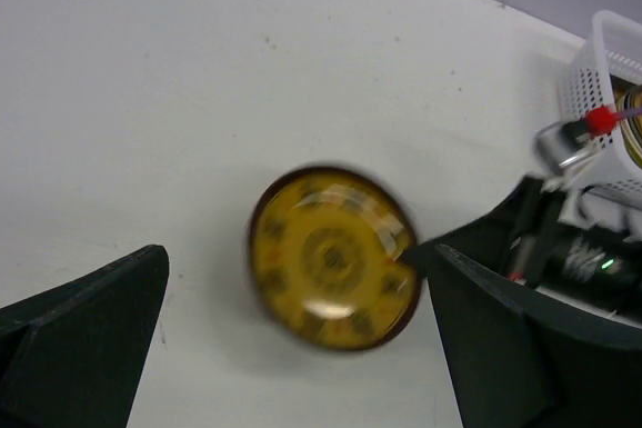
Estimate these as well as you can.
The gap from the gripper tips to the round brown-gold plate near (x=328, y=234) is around 19.5 centimeters.
